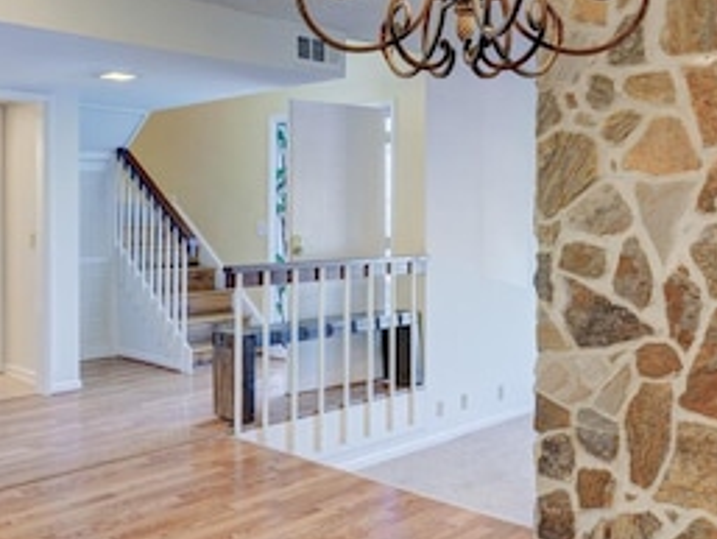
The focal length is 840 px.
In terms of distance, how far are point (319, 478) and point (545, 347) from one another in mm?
1332

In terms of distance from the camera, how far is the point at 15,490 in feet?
12.0

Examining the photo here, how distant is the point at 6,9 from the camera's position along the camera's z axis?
3.48 m

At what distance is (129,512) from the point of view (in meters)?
3.41

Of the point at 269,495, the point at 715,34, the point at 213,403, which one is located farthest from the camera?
the point at 213,403

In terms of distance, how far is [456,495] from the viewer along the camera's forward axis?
14.9ft

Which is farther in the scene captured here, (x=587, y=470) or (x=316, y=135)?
(x=316, y=135)

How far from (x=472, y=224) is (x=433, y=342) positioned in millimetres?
871

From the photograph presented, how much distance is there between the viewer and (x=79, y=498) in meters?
3.56

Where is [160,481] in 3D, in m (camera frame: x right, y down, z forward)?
(-0.91, 0.96, 3.80)

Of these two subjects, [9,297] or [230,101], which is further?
[230,101]

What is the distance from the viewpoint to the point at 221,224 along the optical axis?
788cm

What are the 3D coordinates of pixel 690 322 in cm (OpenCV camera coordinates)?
(104, 16, 275)

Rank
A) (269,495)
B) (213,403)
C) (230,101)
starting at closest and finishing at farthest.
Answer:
1. (269,495)
2. (213,403)
3. (230,101)

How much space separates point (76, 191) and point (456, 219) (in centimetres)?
269

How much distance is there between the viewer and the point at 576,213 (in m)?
3.01

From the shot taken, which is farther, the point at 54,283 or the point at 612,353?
the point at 54,283

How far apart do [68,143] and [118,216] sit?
4.21 feet

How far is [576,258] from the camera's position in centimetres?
302

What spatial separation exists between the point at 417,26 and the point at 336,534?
2.17 m

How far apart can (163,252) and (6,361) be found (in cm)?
143

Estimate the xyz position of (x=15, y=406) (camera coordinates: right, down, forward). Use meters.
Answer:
(-2.22, 0.87, 5.29)

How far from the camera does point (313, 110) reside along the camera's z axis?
590cm
